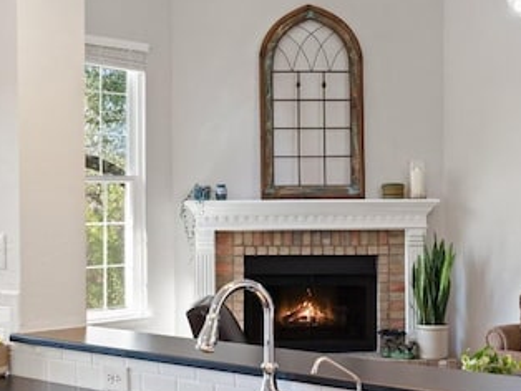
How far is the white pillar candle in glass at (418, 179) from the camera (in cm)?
754.3
